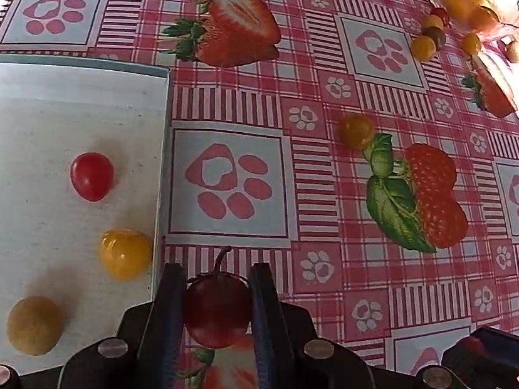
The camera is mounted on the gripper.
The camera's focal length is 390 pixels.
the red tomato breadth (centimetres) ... 2.2
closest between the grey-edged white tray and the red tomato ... red tomato
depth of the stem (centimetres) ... 19.2
